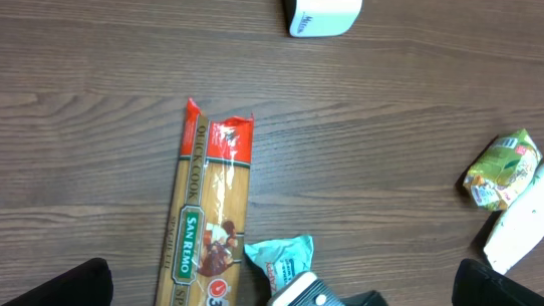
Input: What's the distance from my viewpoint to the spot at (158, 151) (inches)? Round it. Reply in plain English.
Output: From the lens, the spot at (158, 151) is about 15 in away.
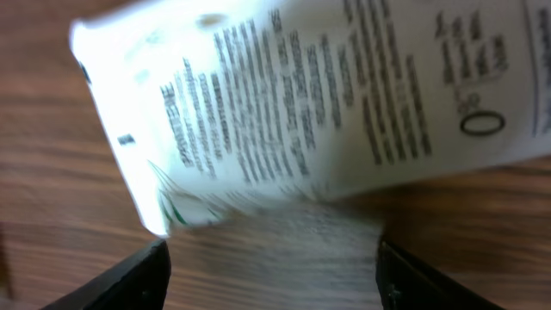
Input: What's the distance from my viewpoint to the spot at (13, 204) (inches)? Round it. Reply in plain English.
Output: From the lens, the spot at (13, 204) is about 5 in away.
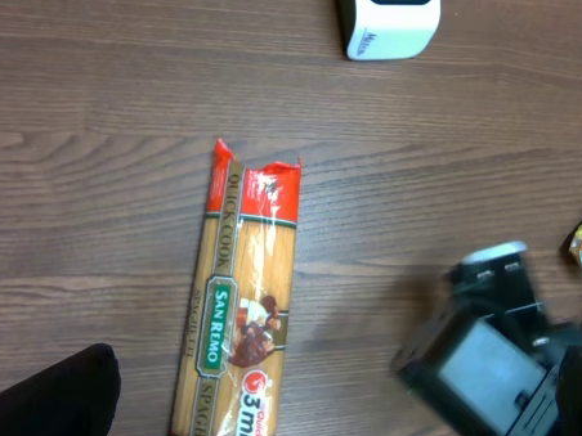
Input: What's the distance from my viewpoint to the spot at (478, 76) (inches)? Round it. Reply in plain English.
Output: From the lens, the spot at (478, 76) is about 18 in away.
